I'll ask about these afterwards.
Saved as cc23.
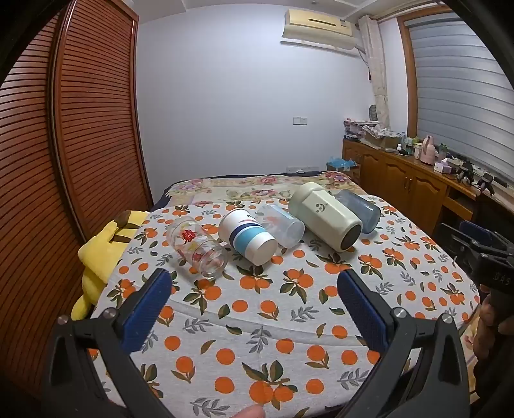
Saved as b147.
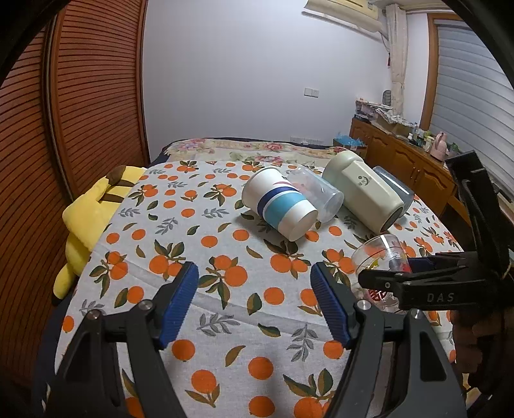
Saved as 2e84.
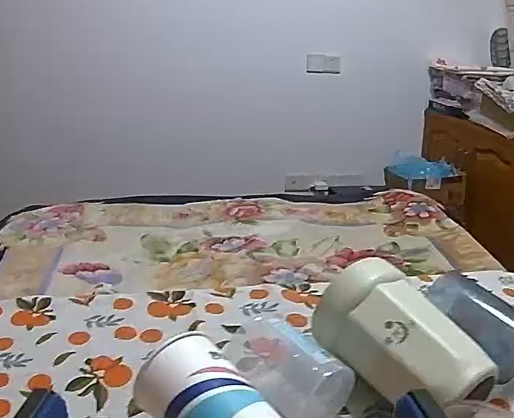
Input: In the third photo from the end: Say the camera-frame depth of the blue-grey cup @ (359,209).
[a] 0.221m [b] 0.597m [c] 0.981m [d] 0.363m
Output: [d]
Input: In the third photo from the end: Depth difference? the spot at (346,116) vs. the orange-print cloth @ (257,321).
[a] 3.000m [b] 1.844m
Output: [b]
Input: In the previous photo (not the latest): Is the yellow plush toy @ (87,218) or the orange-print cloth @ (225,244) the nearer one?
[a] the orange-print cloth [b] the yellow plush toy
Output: [a]
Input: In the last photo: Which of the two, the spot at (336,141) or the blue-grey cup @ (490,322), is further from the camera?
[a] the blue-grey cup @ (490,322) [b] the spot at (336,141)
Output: [b]
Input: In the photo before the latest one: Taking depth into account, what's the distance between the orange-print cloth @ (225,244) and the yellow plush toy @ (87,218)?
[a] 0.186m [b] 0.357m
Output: [b]
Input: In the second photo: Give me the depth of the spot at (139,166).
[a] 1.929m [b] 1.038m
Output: [b]
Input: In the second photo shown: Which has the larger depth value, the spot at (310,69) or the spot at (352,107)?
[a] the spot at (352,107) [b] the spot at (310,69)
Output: [a]
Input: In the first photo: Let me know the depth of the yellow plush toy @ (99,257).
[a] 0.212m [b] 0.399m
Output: [b]
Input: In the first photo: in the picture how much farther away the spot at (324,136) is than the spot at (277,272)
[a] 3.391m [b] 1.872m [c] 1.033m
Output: [b]
